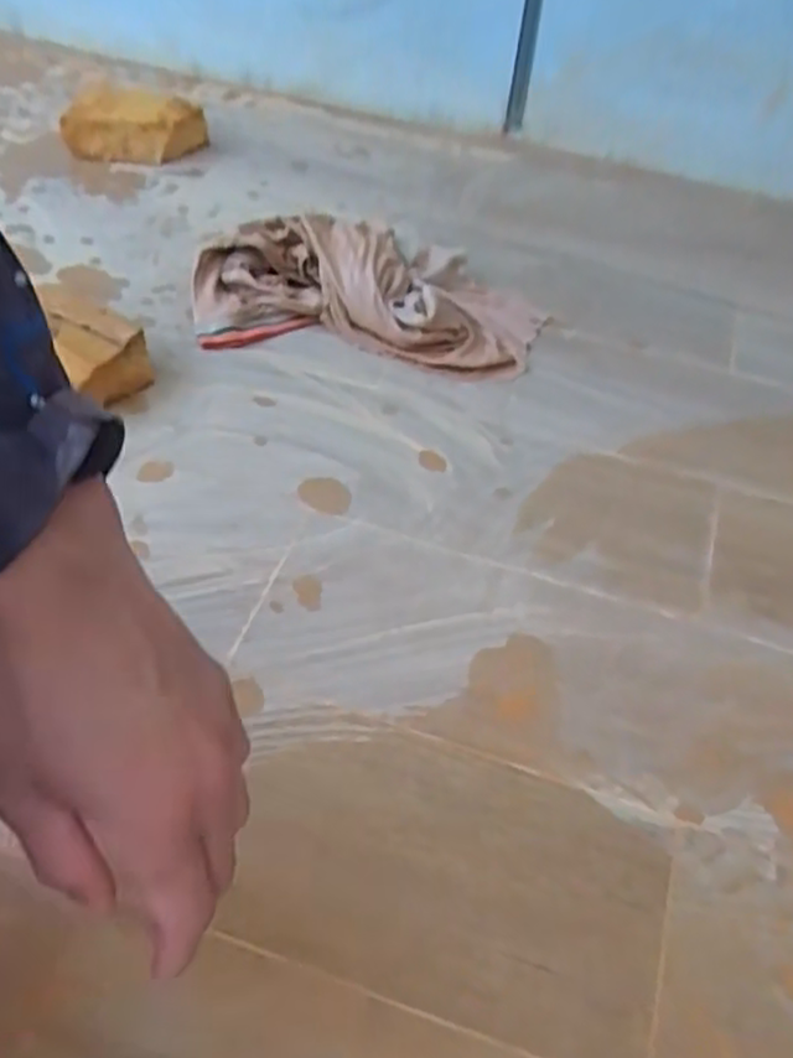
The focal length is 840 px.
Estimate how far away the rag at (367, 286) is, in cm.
79.1
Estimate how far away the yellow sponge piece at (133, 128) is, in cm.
96.2
